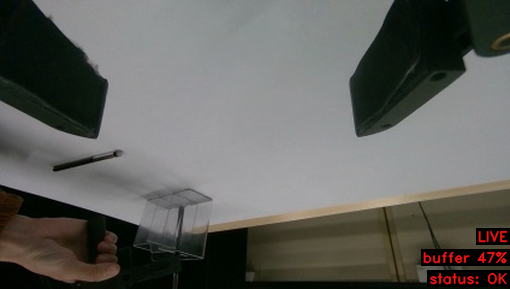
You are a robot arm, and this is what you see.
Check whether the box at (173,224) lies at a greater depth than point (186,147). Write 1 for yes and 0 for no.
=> 1
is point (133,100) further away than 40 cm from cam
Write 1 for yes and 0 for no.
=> 0
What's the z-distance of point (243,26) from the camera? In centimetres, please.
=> 18.4
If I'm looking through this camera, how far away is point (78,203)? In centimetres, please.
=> 55.4
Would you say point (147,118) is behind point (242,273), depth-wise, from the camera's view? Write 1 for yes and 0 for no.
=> 0
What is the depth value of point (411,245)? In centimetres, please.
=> 124.4
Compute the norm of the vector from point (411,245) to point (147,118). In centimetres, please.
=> 139.1
